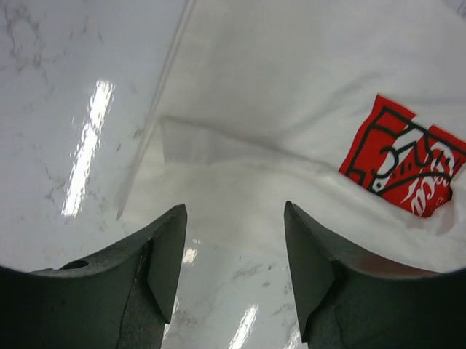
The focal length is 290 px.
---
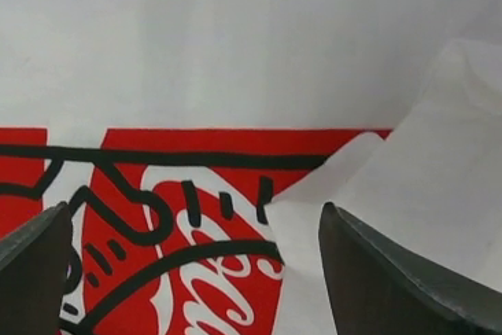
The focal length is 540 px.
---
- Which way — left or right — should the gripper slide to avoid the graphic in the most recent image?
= right
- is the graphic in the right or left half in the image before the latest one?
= right
